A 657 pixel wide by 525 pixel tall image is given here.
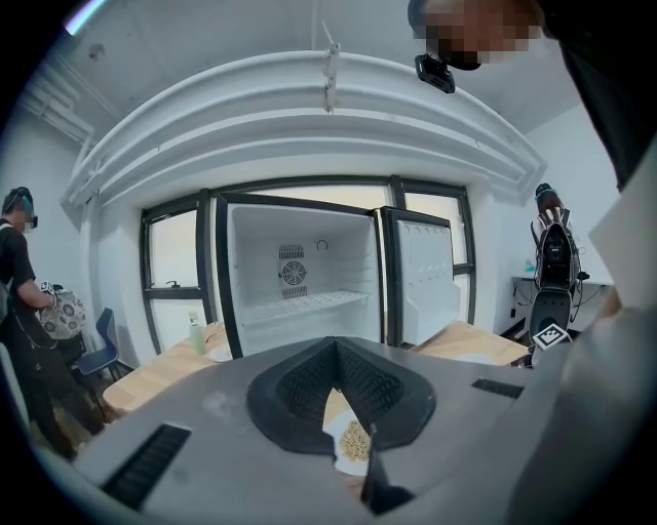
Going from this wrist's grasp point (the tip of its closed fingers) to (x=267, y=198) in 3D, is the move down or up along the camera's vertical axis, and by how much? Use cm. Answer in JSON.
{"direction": "up", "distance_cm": 18.3}

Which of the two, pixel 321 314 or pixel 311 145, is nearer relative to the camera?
pixel 321 314

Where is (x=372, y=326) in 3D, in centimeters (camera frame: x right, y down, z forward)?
(13.3, 20.7, 46.7)

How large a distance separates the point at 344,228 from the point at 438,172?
4.270 ft

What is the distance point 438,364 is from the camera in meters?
0.060

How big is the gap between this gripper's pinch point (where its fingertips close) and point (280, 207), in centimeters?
27.9

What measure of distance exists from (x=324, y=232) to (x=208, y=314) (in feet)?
4.098

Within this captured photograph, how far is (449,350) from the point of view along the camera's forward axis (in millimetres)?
424

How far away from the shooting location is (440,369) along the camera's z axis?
56mm

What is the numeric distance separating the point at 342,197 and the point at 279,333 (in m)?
1.118

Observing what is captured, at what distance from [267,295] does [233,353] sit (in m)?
0.245

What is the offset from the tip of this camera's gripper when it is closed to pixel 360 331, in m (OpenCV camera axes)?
(0.099, 0.192, 0.403)

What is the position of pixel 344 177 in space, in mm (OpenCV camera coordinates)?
(115, -701, 1186)

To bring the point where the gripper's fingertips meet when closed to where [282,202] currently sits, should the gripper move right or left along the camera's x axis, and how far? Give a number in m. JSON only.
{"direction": "left", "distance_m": 0.108}

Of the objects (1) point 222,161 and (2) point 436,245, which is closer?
(2) point 436,245

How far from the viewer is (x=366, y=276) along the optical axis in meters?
0.475

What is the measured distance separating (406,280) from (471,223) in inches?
63.88

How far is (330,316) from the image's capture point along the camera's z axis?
59.8 cm

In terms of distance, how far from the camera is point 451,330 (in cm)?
54.4

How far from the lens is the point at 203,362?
415 millimetres

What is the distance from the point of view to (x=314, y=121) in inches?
32.02

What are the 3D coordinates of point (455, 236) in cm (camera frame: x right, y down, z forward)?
(129.2, -27.0, 134.2)

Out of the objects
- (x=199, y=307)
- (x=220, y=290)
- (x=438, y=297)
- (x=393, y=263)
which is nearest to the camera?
(x=220, y=290)

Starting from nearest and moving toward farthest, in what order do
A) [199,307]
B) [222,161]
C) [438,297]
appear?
[438,297] < [222,161] < [199,307]

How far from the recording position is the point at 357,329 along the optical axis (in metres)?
0.526

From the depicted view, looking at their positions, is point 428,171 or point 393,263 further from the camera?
point 428,171

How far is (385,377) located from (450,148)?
1.728m
